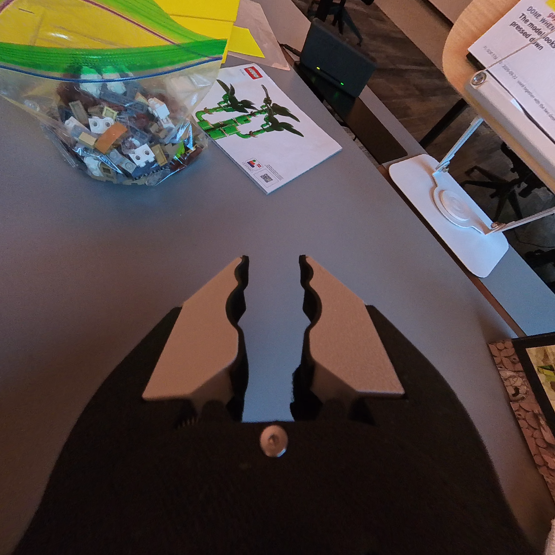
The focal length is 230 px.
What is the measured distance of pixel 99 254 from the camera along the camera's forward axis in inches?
7.22

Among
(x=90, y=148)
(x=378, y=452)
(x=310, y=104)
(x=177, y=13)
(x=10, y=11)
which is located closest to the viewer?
(x=378, y=452)

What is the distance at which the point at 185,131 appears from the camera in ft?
0.703

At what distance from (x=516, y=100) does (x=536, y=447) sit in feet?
1.182

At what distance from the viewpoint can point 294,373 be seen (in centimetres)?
19.7

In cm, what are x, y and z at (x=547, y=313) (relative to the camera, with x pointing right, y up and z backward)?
(42.8, -5.8, -37.2)

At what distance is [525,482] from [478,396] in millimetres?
80

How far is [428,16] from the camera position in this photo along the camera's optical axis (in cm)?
412.6

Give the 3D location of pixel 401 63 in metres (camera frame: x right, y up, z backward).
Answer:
(1.501, 2.612, -2.865)

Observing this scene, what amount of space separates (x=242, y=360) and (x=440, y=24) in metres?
6.699

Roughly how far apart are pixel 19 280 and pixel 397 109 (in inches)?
118.06

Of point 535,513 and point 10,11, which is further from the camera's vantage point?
point 535,513

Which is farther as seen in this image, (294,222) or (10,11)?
(294,222)

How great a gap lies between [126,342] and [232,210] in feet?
0.498

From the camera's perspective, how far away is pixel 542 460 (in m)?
0.238

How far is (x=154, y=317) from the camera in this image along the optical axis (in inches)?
7.04

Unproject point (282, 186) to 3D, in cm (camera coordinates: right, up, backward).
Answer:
(0.5, 11.1, -28.5)

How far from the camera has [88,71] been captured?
0.143 m

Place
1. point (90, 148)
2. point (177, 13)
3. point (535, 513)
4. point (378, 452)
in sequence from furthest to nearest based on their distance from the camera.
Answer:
point (177, 13)
point (535, 513)
point (90, 148)
point (378, 452)

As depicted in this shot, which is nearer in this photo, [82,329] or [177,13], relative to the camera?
[82,329]

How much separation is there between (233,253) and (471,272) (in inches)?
13.70

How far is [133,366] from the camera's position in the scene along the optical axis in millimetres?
70

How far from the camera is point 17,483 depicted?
124 mm
